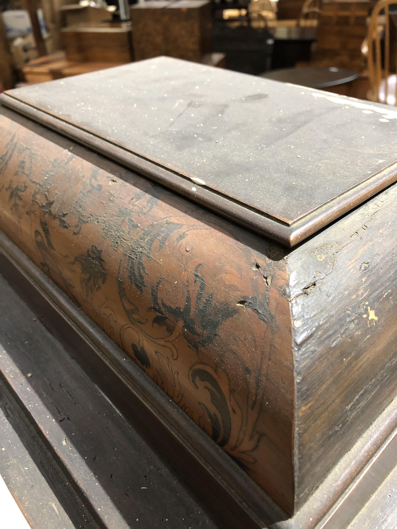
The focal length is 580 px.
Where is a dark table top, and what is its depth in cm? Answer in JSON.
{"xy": [312, 76], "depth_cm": 315.1}
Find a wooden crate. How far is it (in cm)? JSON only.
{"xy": [98, 43], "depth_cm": 392.2}
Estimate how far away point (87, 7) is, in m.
4.382
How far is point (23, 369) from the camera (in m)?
1.865
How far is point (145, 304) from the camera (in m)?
1.552
